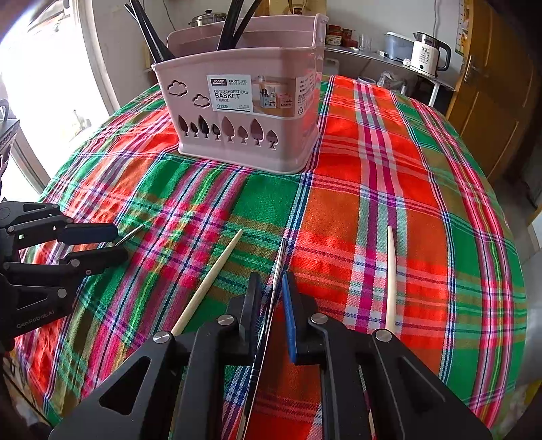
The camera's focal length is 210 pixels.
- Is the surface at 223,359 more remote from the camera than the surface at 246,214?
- no
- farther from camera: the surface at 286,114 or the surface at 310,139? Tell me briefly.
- The surface at 310,139 sits farther back.
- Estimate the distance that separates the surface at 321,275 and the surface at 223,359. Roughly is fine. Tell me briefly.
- I get 0.08 meters.
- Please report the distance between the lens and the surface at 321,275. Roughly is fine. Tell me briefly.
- The camera is 0.13 meters from the surface at 321,275.
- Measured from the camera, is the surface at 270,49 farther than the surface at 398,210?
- no
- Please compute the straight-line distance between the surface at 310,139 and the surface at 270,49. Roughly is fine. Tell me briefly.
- Estimated: 0.10 meters.
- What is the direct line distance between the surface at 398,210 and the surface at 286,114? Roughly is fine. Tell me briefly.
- About 0.12 meters, straight-line.
